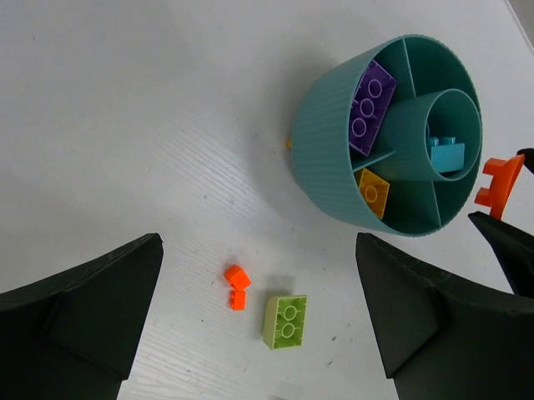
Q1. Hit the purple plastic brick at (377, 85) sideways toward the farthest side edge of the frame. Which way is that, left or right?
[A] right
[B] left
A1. B

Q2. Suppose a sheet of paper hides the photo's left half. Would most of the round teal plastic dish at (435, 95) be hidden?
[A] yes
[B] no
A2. B

